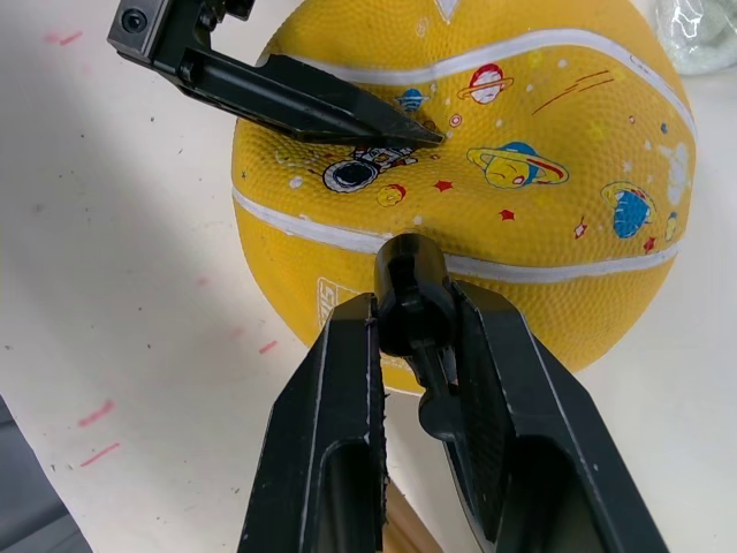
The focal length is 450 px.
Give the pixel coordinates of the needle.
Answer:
(410, 288)

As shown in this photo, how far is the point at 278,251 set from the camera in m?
0.140

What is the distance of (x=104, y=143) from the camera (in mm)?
279

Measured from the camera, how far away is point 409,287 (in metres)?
0.092

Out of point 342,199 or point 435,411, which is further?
point 342,199

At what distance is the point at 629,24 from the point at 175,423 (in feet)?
0.933

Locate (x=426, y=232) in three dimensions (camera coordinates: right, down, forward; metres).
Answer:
(0.016, -0.010, 0.118)

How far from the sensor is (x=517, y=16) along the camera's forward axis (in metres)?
0.129

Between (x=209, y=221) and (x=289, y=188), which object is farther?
(x=209, y=221)

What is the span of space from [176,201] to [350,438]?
9.99 inches

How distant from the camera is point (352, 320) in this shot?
0.272ft

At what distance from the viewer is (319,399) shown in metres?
0.066

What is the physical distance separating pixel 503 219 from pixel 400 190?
1.16 inches

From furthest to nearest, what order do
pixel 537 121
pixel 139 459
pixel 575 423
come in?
pixel 139 459
pixel 537 121
pixel 575 423

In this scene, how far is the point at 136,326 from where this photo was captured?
0.269m

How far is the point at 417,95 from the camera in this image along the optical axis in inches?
5.75

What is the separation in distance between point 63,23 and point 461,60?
281mm

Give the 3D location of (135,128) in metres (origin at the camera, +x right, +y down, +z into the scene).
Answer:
(-0.145, -0.090, 0.280)
